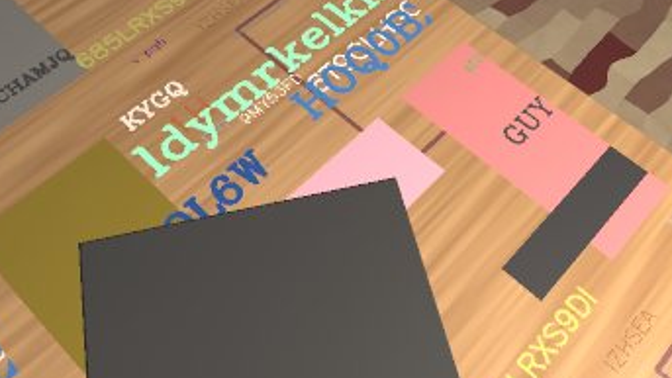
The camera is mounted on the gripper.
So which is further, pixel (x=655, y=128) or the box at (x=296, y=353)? pixel (x=655, y=128)
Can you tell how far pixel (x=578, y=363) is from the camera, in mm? 217 millimeters
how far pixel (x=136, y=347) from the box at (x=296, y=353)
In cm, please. 3.8 centimeters
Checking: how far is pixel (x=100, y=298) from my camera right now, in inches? 6.0 inches
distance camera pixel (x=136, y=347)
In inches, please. 5.8 inches
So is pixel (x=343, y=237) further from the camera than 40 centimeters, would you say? nope
